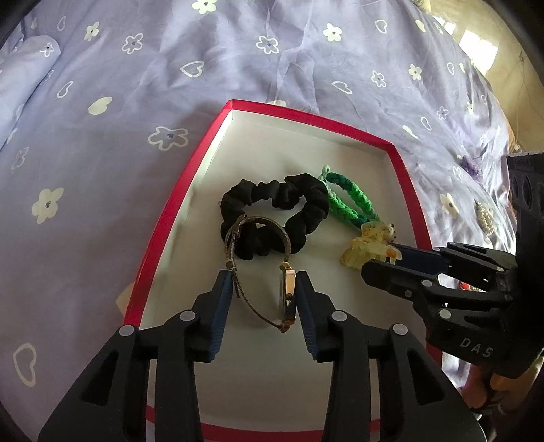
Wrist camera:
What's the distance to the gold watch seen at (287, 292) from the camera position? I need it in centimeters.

11.1 cm.

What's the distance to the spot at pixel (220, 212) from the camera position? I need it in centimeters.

16.0 cm.

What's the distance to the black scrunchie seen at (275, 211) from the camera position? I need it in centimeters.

16.3 cm.

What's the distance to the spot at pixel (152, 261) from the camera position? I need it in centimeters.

11.2 cm.

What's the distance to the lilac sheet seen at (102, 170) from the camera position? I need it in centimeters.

14.9 cm.

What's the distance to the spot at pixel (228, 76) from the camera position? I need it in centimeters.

24.5 cm.

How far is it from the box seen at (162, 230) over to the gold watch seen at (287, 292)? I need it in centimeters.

8.4 cm.

